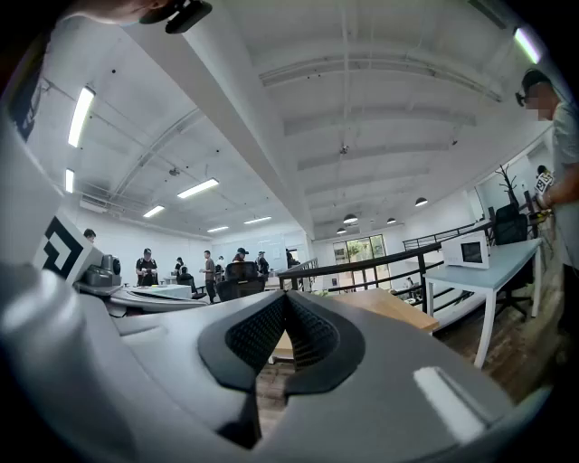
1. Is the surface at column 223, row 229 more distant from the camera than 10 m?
nope
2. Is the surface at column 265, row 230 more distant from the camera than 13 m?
nope
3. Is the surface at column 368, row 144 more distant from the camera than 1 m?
yep
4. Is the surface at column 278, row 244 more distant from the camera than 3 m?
yep
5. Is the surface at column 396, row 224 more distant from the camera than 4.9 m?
yep
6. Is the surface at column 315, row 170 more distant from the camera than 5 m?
nope
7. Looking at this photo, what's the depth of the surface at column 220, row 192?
4.45 m
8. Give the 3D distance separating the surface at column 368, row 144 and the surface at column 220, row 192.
4.88 m
